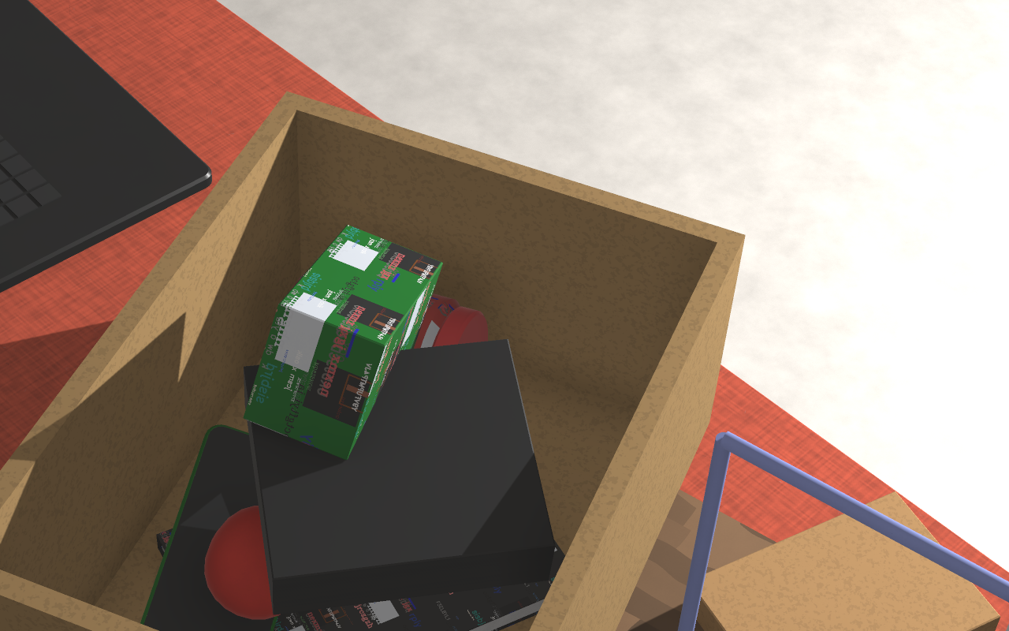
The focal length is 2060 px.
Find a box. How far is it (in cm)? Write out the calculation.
Pixel: (408, 490)
Edge pixels: (257, 494), (535, 457)
Size in the image = √((535 - 257)² + (494 - 457)²) = 280 px
Physical size ≈ 15.2 cm
Depth = focal length · physical size / size in the image = 2060 · 15.2 / 280 = 111.8 cm
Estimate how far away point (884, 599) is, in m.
1.214
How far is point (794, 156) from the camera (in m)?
2.538
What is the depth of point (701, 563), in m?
0.865
